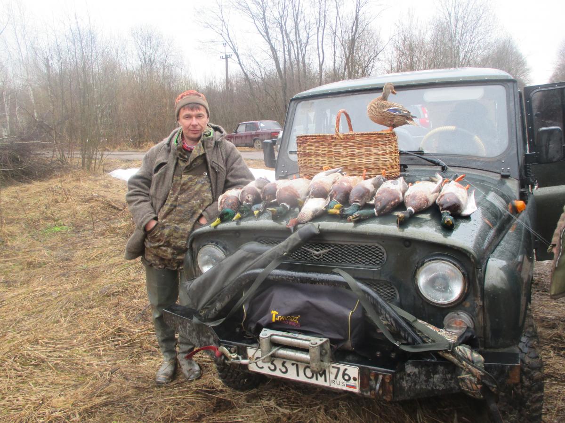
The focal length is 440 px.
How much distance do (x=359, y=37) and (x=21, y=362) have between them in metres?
17.5

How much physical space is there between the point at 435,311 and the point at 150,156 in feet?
7.07

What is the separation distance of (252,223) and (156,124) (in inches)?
967

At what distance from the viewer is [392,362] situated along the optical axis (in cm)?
195

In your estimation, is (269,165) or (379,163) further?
(269,165)

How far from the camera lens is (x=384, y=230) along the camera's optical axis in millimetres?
2014

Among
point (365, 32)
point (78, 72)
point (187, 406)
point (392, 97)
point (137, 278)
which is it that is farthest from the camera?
point (365, 32)

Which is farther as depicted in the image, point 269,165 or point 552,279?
point 269,165

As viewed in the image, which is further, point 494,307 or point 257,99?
point 257,99

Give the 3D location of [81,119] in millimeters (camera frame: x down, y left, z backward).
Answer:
(-2462, 5356, -11828)

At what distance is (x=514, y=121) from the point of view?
9.94 feet

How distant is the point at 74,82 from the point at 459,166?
11.4 meters

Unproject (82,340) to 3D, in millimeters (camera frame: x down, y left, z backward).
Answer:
(1095, 1691, -3752)

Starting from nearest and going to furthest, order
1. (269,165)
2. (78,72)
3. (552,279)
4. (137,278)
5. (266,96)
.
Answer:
1. (552,279)
2. (269,165)
3. (137,278)
4. (78,72)
5. (266,96)

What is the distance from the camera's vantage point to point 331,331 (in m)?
2.02

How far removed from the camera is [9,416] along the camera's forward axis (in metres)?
2.75

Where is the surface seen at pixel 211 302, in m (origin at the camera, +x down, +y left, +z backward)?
(0.47, 0.37, -2.30)

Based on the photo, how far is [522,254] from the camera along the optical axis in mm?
2160

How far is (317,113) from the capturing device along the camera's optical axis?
12.4 feet

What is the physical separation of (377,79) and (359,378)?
2.66m

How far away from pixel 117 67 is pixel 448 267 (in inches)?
642

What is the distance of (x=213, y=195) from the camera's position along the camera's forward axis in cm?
309

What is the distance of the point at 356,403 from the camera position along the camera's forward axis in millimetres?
2643
